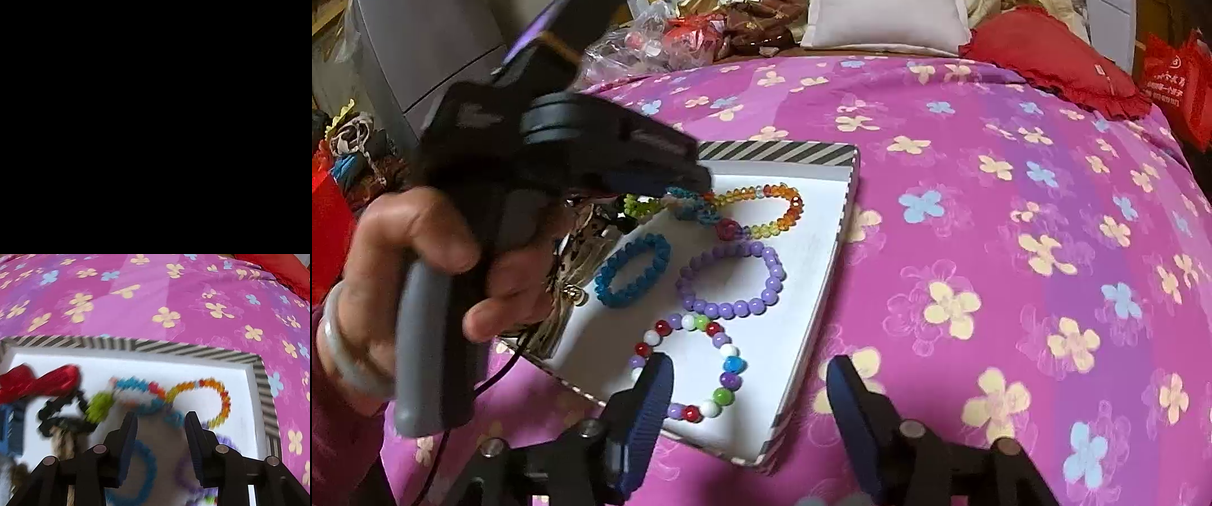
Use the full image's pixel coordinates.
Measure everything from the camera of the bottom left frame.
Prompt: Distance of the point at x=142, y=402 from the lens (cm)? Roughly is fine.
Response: Roughly 17 cm

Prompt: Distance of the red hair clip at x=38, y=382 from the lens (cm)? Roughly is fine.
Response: Roughly 14 cm

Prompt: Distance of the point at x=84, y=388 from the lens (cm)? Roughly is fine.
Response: Roughly 17 cm

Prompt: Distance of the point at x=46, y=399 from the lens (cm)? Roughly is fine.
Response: Roughly 16 cm

